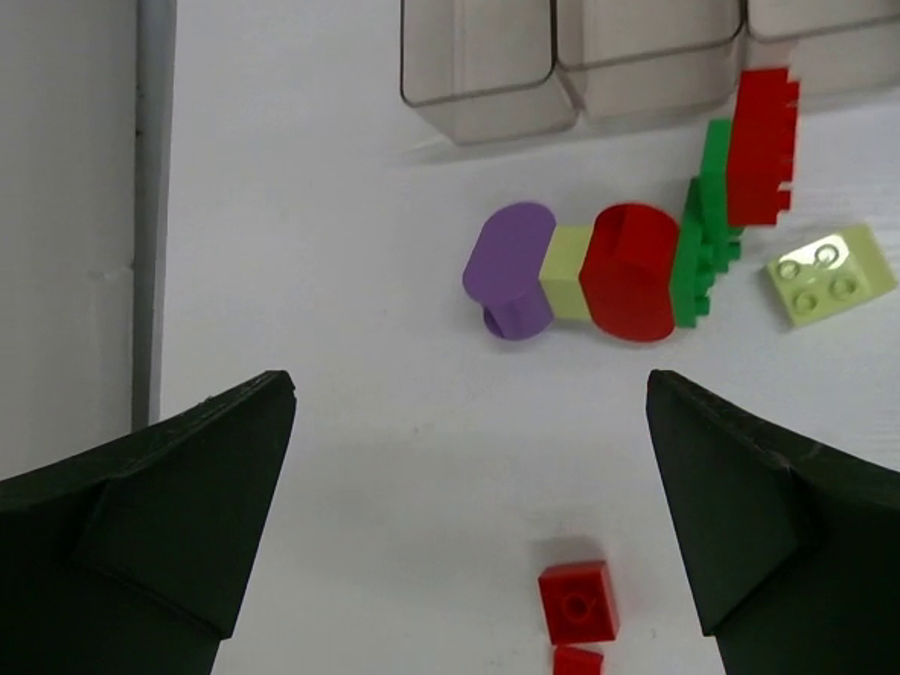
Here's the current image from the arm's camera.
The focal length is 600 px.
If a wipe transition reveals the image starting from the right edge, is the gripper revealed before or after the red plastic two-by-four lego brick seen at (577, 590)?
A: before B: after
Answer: B
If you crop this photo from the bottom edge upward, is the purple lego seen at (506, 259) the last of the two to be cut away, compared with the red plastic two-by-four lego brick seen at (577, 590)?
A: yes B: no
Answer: A
